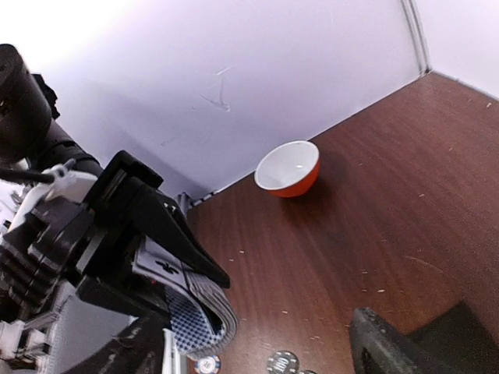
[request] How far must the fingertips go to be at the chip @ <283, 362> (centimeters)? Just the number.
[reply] 23.8
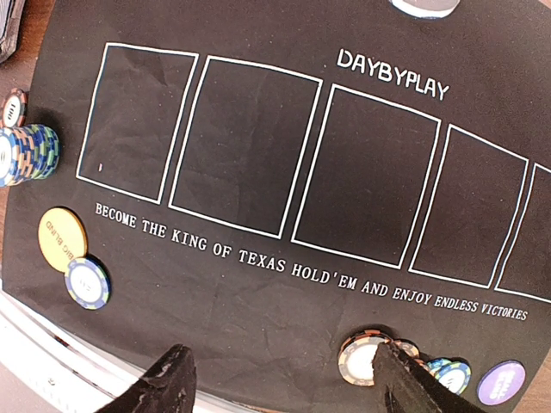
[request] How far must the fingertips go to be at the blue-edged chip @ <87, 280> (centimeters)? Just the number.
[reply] 16.0
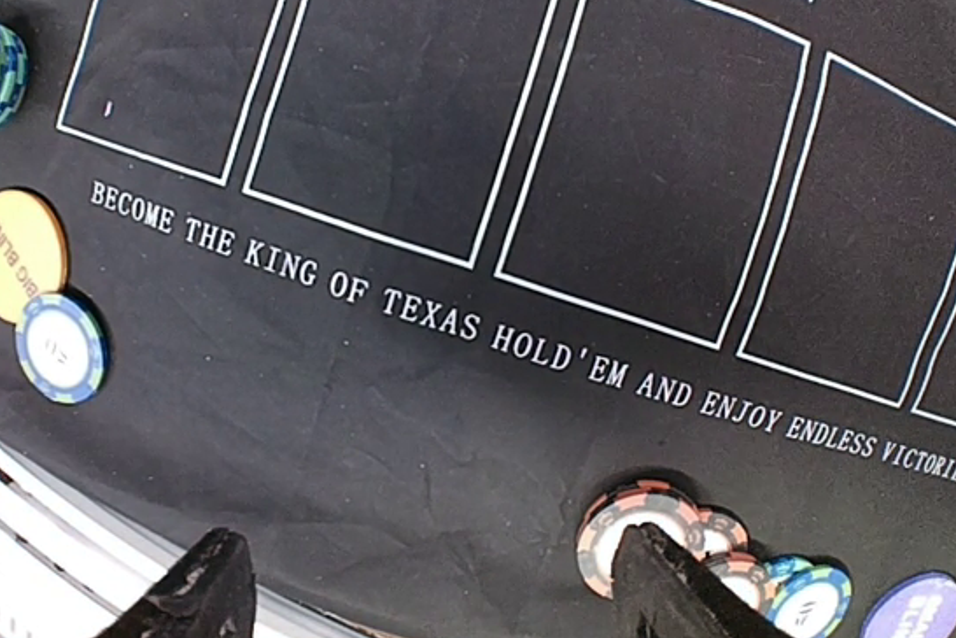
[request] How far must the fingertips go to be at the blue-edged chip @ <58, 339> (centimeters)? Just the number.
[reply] 15.5
